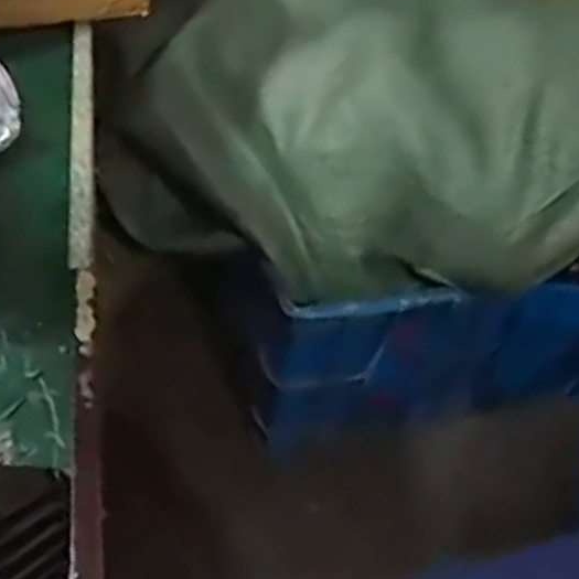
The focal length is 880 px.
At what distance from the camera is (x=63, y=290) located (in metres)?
0.686

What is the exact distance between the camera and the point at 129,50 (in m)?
1.267

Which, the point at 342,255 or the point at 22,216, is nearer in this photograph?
the point at 22,216

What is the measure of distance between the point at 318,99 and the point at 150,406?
0.547m

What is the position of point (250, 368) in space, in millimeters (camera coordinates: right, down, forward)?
(-65, 132, 1462)

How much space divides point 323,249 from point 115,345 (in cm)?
37.3

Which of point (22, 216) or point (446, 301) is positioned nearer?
point (22, 216)

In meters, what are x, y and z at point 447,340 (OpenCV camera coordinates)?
(0.244, 0.079, 1.396)

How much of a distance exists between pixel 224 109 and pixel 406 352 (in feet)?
1.581

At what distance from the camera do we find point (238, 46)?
1.201 metres

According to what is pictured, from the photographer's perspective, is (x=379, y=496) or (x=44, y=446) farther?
(x=379, y=496)

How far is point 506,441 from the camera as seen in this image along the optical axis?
132.6 cm

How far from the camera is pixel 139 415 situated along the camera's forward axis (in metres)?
1.379

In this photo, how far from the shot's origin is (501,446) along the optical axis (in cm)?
132.4

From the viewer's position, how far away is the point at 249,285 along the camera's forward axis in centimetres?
125.4

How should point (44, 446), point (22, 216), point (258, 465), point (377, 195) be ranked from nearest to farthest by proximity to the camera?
point (44, 446) → point (22, 216) → point (377, 195) → point (258, 465)

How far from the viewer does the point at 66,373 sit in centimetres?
63.3

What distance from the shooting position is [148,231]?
1331mm

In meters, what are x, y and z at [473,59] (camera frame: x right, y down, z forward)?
(0.252, -0.317, 1.241)

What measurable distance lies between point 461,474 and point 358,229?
408 millimetres

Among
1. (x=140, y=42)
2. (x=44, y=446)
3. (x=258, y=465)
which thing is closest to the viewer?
(x=44, y=446)

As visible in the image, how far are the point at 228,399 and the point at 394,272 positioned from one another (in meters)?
0.351

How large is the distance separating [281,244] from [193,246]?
0.130 metres
